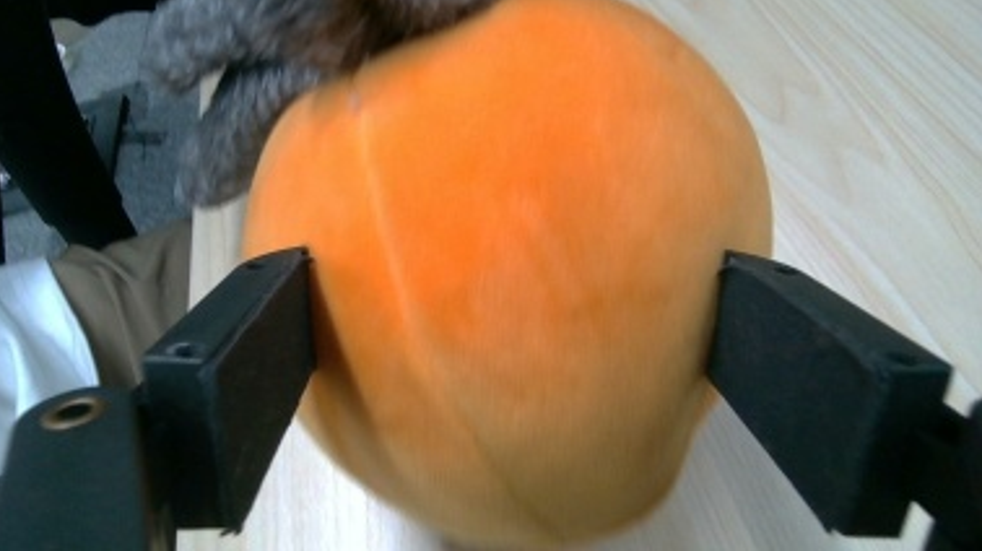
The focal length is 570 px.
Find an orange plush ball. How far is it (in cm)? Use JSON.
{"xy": [513, 180], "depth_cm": 8.3}
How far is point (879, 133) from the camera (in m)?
0.213
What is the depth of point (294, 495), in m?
0.163
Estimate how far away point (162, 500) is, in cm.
5.8
